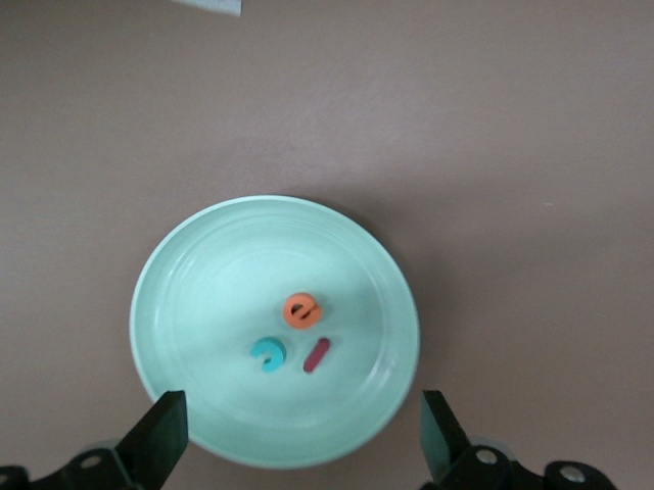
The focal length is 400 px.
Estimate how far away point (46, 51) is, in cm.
25.9
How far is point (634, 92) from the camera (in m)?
0.255
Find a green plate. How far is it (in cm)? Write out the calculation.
Pixel: (215, 286)
Edge pixels: (177, 228), (373, 434)
Size in pixels = sqrt((373 - 177)^2 + (434 - 228)^2) = 284 px
Actual size: about 19.6 cm
Distance from the camera = focal length * actual size / size in pixels = 400 * 19.6 / 284 = 27.6 cm
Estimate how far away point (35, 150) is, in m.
0.271
